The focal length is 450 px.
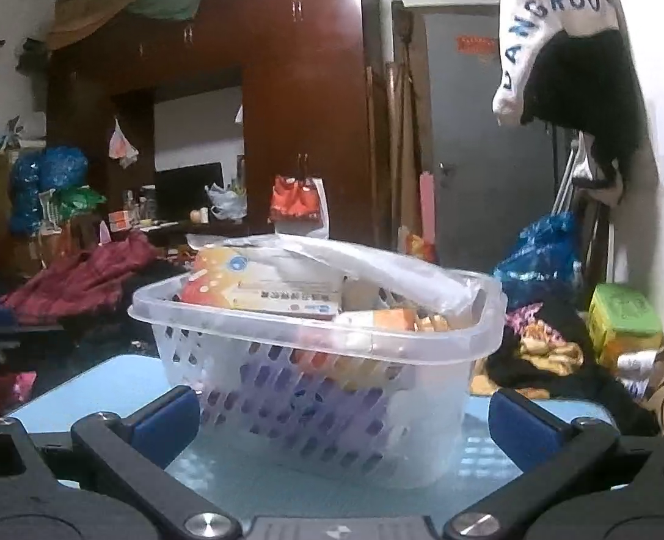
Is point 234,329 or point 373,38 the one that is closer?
point 234,329

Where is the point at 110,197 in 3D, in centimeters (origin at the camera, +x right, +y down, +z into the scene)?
(-157.7, -51.9, 295.7)

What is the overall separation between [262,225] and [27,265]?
1.822m

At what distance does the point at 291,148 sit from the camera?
2511 millimetres

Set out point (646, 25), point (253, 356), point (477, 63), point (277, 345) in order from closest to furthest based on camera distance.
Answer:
point (277, 345) < point (253, 356) < point (646, 25) < point (477, 63)

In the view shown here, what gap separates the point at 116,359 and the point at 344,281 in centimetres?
36.6

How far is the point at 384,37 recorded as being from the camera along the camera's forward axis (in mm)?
2673

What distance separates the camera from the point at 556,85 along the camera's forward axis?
1.084 metres

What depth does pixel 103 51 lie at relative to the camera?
2.764 meters

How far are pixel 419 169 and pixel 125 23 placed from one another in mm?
2306

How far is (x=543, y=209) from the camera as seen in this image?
2468mm

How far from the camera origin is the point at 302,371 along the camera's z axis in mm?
297

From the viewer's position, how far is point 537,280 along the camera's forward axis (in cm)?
142.9

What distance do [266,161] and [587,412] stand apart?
2.408 m

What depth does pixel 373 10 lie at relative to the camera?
8.137 ft

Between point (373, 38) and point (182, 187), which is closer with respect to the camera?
point (373, 38)

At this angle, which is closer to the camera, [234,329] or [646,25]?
[234,329]

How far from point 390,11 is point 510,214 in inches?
60.74

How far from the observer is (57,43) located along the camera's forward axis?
2866mm

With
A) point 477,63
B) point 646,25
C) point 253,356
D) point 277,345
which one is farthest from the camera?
point 477,63

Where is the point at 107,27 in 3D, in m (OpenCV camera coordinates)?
(-1.650, -1.776, 2.716)

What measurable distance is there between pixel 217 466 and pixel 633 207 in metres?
1.338

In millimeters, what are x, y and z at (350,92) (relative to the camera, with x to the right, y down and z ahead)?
(94, -967, 2358)
